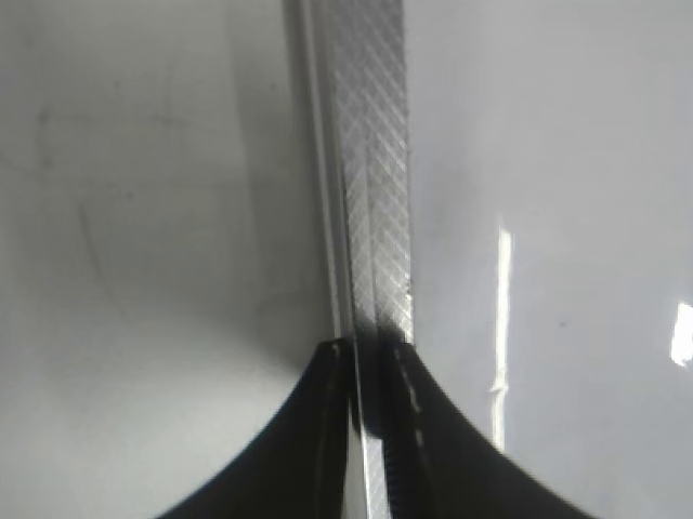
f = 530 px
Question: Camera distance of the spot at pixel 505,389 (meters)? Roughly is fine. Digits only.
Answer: 0.14

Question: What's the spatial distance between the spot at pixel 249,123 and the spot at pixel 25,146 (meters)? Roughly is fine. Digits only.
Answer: 0.04

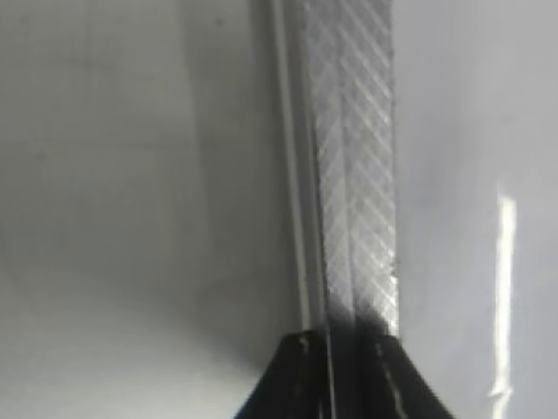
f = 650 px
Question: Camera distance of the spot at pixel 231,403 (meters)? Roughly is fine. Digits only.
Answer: 0.12

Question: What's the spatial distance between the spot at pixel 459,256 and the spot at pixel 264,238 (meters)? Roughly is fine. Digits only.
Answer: 0.04

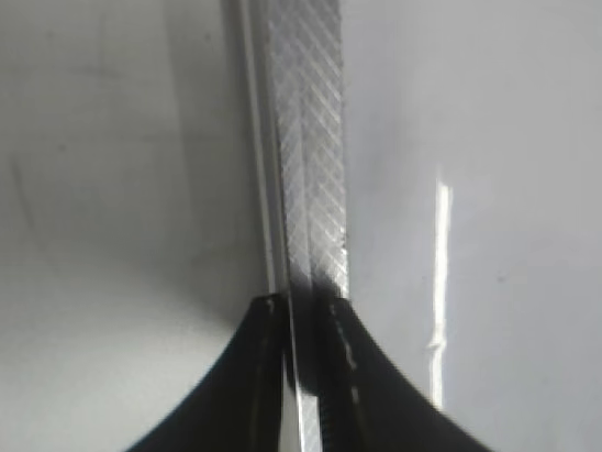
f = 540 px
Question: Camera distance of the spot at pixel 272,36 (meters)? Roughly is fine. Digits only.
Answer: 0.09

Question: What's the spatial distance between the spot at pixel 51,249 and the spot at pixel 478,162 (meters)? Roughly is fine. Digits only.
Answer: 0.09

